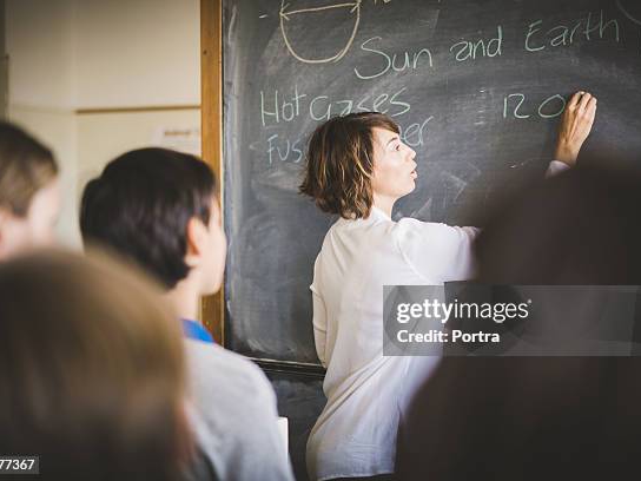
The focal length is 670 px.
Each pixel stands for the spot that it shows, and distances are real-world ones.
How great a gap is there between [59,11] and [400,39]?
5.41 ft

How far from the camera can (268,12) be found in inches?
89.6

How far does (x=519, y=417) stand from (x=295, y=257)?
5.64ft

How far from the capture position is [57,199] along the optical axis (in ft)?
3.59

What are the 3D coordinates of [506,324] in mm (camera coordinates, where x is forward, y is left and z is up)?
(1860, -518, -235)

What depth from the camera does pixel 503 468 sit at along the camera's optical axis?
0.59 m

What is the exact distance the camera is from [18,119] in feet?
9.50

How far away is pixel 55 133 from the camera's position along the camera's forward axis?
9.46 ft

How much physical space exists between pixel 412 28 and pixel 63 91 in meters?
1.64

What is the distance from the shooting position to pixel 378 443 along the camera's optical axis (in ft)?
5.51

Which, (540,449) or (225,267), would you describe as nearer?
(540,449)

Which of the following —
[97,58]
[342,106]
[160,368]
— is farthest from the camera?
[97,58]

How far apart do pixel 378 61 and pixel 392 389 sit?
1.03 m

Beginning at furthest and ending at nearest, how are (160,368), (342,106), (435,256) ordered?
(342,106)
(435,256)
(160,368)

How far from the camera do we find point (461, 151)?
1.99 meters

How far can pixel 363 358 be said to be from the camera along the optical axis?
1709mm

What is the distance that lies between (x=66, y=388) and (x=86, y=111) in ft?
8.56

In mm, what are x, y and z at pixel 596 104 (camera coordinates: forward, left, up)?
(1799, -745, 367)

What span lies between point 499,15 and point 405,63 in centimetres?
30

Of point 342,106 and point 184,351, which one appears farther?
point 342,106

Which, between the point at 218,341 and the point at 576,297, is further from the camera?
the point at 218,341

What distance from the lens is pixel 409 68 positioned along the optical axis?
6.73 feet

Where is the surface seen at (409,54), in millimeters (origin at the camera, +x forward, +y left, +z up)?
(2050, -274, 571)
